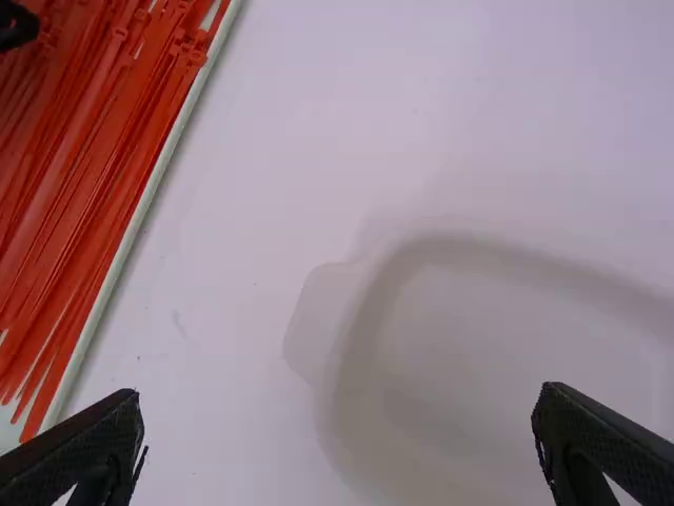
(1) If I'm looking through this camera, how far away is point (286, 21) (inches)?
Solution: 11.2 in
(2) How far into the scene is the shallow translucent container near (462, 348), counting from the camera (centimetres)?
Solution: 22.8 cm
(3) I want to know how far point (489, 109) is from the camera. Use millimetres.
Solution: 252 mm
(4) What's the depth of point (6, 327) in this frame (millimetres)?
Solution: 267 mm
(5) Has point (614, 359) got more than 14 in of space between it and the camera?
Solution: no
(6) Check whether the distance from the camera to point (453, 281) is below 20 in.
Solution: yes
